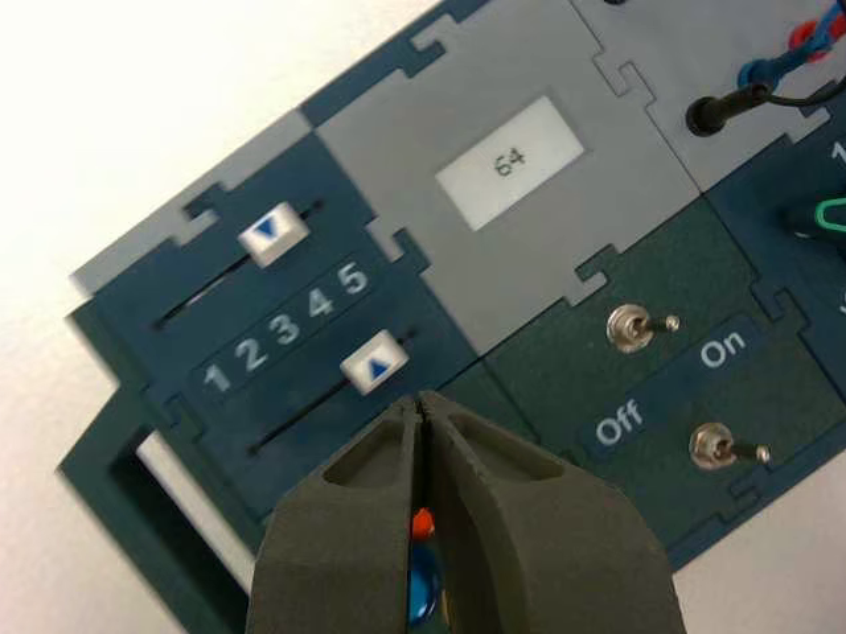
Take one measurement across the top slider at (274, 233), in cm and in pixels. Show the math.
Actual span ≈ 2.0 cm
Edges: (249, 253), (297, 216)
Span in pixels = √((297 − 249)² + (253 − 216)²) = 61 px
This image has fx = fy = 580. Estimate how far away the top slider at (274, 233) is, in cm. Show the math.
Depth = focal length × actual span ÷ span in pixels = 580 × 2.0 ÷ 61 = 19.0 cm
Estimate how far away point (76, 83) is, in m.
0.282
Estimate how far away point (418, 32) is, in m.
0.202
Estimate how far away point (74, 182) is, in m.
0.285
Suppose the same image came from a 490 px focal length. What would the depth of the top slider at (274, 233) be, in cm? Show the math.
Depth = focal length × actual span ÷ span in pixels = 490 × 2.0 ÷ 61 = 16.1 cm
